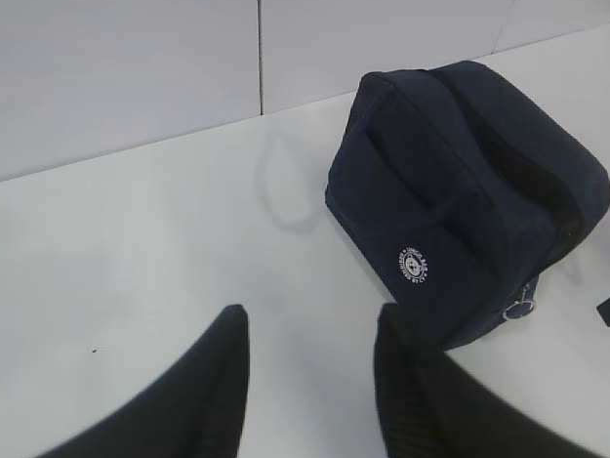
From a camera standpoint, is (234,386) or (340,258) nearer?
(234,386)

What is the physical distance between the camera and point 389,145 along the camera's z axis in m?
0.404

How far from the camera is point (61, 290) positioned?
475mm

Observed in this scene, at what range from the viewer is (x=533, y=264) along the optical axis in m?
0.350

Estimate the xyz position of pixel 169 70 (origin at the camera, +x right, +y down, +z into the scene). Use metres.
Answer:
(-0.150, -0.175, 0.528)

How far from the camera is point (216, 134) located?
0.620 metres

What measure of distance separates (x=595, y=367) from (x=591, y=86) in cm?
47.0

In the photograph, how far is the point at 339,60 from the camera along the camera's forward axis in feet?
2.067

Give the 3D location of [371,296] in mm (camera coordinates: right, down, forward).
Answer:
(68, 69, 493)

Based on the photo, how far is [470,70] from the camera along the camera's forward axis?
1.369ft

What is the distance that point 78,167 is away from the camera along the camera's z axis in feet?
1.872

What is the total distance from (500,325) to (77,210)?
462 mm

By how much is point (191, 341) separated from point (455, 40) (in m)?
0.559

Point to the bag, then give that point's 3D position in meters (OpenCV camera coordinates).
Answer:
(468, 187), at (0.120, -0.030, 0.351)

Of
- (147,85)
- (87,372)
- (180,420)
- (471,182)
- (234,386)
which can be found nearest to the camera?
(180,420)

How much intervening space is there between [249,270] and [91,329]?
15.7 centimetres

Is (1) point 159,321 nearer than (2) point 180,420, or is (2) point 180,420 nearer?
(2) point 180,420

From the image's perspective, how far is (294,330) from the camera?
1.526 ft
